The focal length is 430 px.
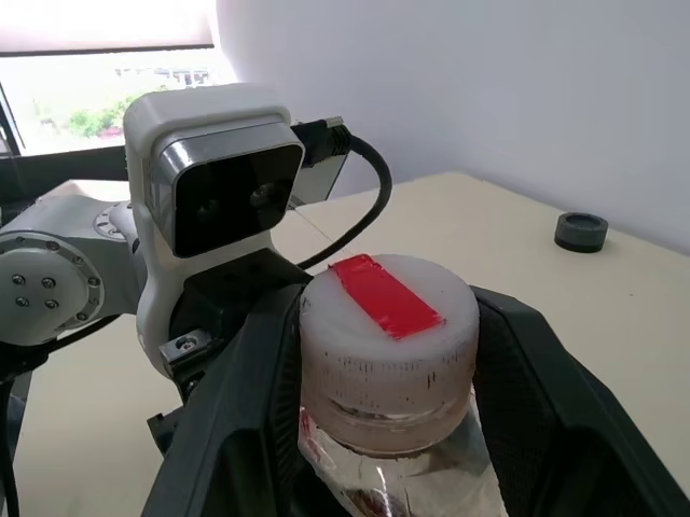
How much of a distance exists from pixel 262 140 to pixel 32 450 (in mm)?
347

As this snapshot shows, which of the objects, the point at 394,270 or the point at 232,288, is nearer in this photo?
the point at 394,270

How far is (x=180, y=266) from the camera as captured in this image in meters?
0.15

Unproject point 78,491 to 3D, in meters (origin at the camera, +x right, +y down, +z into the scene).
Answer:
(-0.180, 0.161, 0.289)

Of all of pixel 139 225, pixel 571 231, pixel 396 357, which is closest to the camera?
pixel 396 357

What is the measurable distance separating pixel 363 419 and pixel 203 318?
79mm

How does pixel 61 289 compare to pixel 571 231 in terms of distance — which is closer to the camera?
pixel 61 289

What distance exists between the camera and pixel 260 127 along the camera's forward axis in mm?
120

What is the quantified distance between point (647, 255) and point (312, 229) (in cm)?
45.4

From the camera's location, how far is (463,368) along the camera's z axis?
0.261 ft

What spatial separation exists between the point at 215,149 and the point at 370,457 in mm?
84

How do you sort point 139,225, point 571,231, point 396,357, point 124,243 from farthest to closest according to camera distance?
1. point 571,231
2. point 124,243
3. point 139,225
4. point 396,357

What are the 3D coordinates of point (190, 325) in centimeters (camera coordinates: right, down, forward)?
(-5.3, 2.4, 14.9)

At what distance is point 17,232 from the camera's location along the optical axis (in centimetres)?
19.5

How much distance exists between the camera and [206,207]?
121 mm

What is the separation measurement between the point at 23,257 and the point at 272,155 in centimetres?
14.7

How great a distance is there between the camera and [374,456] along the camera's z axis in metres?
0.09

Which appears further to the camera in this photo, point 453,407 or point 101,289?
point 101,289

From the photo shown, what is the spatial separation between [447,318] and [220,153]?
71mm

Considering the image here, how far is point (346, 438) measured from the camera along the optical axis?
0.286 ft

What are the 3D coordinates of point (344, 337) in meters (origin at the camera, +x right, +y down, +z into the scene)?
(0.001, 0.015, 0.078)

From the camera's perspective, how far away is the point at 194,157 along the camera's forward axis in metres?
0.11

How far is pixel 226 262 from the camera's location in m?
0.16
